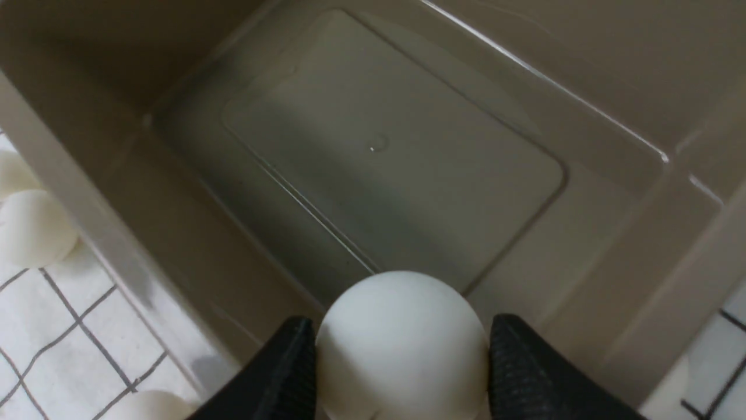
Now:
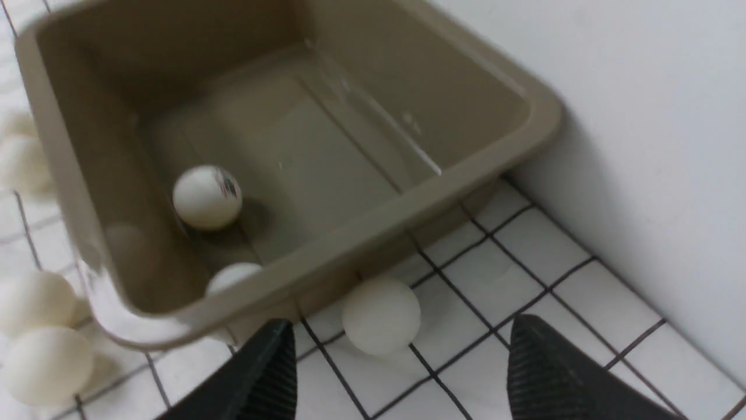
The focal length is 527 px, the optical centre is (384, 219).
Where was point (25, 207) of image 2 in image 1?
[61, 286]
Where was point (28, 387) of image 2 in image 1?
out of view
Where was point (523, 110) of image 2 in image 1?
out of view
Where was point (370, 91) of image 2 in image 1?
[459, 7]
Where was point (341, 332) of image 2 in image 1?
hidden
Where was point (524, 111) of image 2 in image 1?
out of view
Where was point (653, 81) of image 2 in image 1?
out of view
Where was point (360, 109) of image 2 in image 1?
[450, 36]
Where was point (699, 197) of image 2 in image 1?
out of view
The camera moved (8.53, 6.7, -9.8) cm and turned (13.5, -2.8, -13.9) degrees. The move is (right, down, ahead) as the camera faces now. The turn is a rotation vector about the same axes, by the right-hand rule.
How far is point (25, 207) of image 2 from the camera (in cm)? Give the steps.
In image 1: (61, 286)
Lens distortion: small
Corrected for the turn = (61, 286) rotated by (-13.5, 2.8, 13.9) degrees = (61, 333)
Parallax in y = 333 - 207 = 126 px
Pixels from centre = 333 - 219 = 114 px
Depth = (focal length * move down - pixels from centre * move ahead) / parallax = (527 * 6.7 - 114 * (-9.8)) / 126 = (3530.9 - (-1117.2)) / 126 = 4648.1 / 126 = 36.9 cm
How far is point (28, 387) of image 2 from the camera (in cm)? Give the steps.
In image 1: out of view, so can't triangulate
Estimated depth ≈ 26.1 cm
